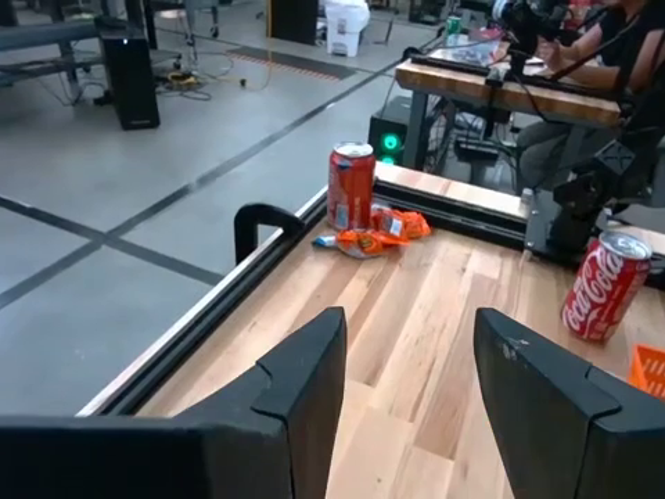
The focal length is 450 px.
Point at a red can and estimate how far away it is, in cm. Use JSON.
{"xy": [613, 272], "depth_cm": 48.1}
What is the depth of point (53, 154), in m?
2.61
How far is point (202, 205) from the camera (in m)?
2.33
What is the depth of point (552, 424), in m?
0.07
